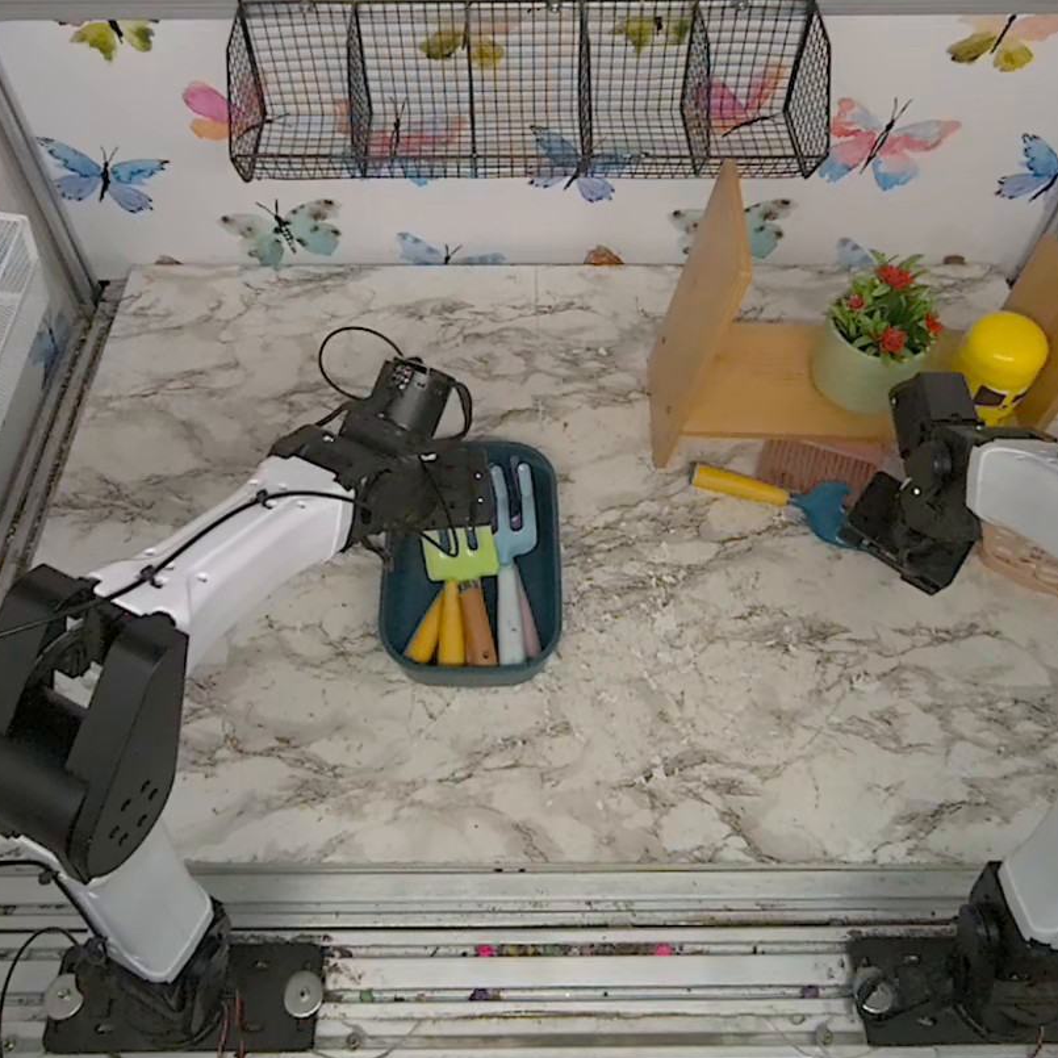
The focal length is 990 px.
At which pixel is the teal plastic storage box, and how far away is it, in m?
(406, 588), 0.958 m
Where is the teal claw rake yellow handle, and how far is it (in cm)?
(451, 603), 92.1 cm
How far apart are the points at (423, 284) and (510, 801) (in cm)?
62.8
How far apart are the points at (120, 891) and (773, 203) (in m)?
0.984
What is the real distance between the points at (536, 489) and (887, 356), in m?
0.359
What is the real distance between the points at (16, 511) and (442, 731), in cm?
54.8
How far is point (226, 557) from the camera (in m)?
0.541
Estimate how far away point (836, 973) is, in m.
0.767
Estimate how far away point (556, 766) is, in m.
0.865
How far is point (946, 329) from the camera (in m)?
0.945
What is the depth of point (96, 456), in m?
1.077
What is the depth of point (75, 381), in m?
1.186
